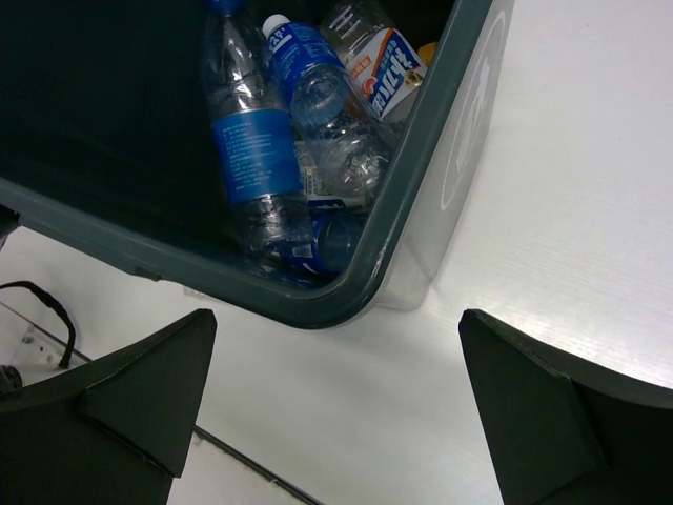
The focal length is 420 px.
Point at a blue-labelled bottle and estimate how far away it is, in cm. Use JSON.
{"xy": [248, 113], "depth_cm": 31.4}
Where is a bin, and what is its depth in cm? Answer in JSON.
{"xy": [110, 163], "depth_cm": 30.3}
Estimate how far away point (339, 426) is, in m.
0.447
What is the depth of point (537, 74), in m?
0.466
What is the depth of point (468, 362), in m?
0.143
